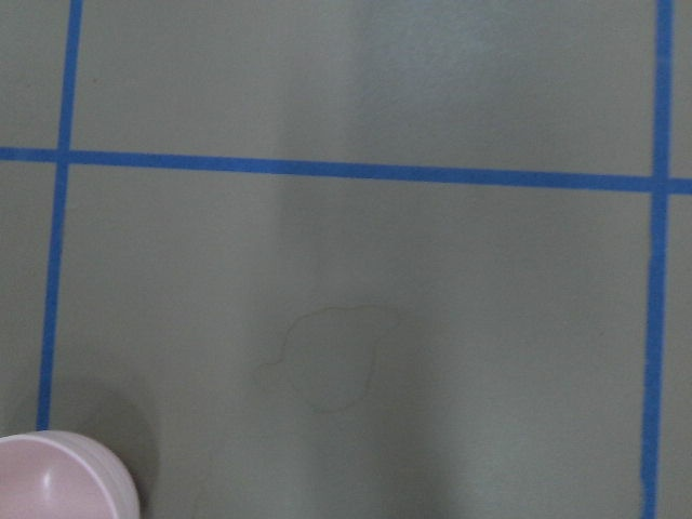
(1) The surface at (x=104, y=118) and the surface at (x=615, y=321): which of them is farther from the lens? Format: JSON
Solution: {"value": "surface at (x=104, y=118)"}
